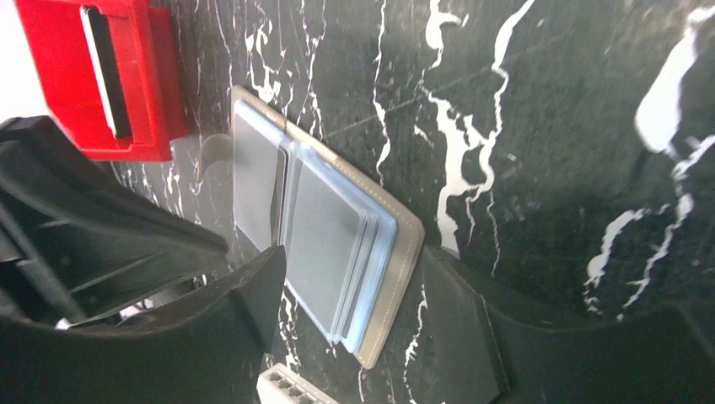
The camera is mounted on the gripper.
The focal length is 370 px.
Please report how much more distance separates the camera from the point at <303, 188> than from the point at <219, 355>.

Approximately 109 millimetres.

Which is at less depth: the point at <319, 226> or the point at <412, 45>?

I'd say the point at <412, 45>.

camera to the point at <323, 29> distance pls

It's about 162 millimetres away.

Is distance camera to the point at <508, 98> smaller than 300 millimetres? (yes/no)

Yes

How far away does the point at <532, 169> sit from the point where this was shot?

Roughly 113 millimetres from the viewpoint.

